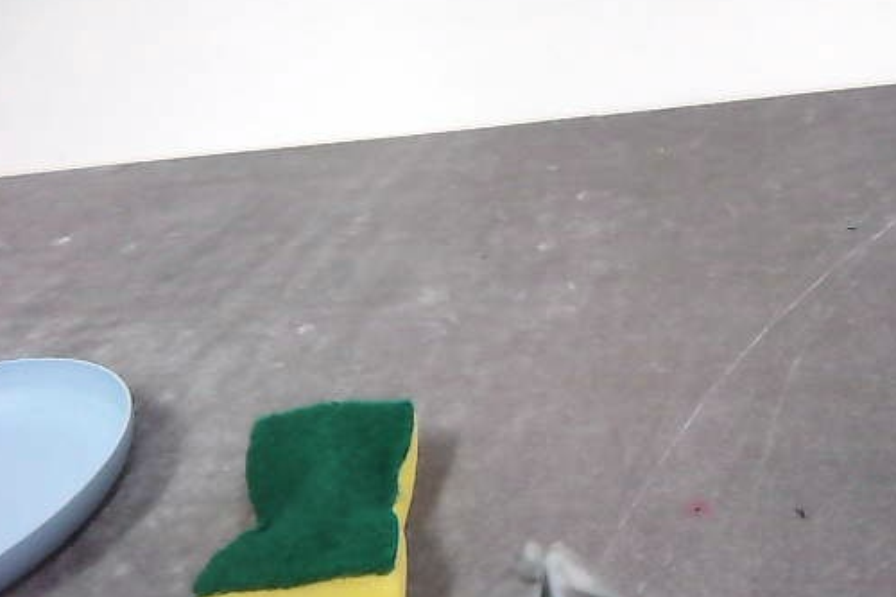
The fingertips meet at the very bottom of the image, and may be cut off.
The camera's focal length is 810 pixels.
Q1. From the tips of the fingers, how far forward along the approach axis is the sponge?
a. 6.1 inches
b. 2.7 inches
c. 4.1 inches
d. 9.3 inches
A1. c

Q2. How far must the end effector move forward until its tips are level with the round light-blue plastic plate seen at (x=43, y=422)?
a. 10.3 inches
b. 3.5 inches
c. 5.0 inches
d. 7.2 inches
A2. a

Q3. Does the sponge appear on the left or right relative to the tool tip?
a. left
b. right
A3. a

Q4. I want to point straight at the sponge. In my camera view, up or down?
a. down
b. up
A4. a

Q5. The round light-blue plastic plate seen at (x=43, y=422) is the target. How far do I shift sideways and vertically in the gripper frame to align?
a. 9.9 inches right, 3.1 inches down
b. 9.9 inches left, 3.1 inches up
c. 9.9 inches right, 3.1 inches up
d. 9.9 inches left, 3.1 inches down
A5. d

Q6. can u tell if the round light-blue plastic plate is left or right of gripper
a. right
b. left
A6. b

